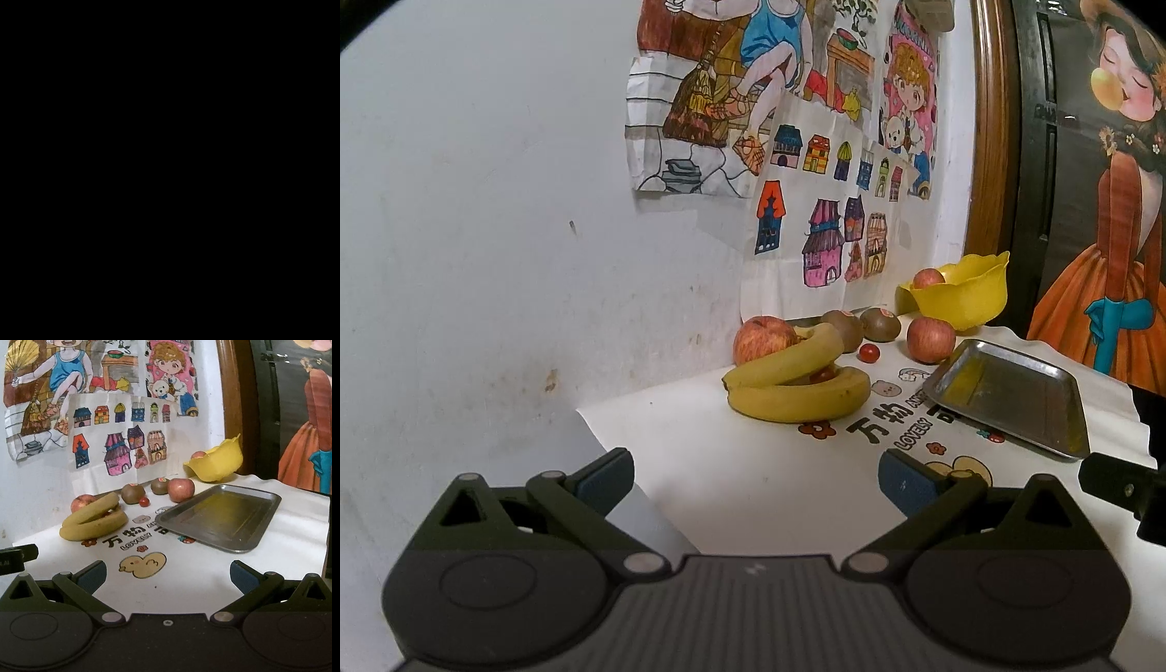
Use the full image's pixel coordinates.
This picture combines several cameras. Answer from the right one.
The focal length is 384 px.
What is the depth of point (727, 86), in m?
0.290
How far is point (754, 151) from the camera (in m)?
0.339
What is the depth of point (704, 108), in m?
0.283
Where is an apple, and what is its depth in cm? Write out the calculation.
Position in the image: (761, 336)
Edge pixels: (733, 347), (791, 324)
Size in the image = sqrt((791 - 733)^2 + (347 - 324)^2) = 62 px
True size: about 6.2 cm
Distance from the camera = focal length * true size / size in the image = 384 * 6.2 / 62 = 38.4 cm
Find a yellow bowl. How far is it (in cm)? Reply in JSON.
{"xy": [960, 299], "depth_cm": 55.1}
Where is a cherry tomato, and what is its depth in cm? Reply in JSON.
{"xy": [867, 354], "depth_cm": 45.3}
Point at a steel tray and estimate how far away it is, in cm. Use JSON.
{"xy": [1012, 398], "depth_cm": 39.3}
